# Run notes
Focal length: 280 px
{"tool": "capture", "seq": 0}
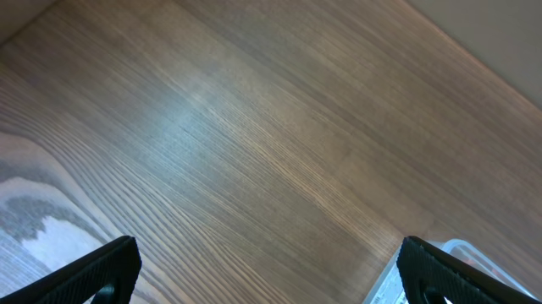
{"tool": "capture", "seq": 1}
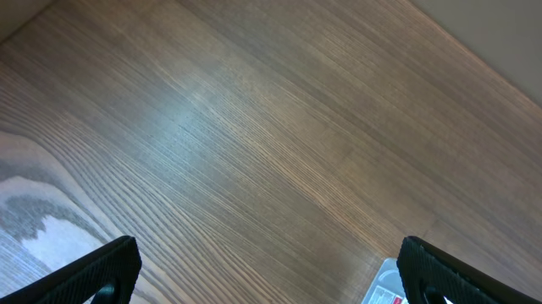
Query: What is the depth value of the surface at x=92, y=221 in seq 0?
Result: approx. 35cm
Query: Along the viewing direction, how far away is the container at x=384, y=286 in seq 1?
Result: approx. 38cm
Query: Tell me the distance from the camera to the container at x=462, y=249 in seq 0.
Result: approx. 41cm
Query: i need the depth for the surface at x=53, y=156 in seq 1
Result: approx. 35cm
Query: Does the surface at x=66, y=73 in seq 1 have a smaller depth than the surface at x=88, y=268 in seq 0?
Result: no
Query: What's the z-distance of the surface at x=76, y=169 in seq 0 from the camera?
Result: approx. 35cm
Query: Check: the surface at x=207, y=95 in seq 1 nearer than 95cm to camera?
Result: yes
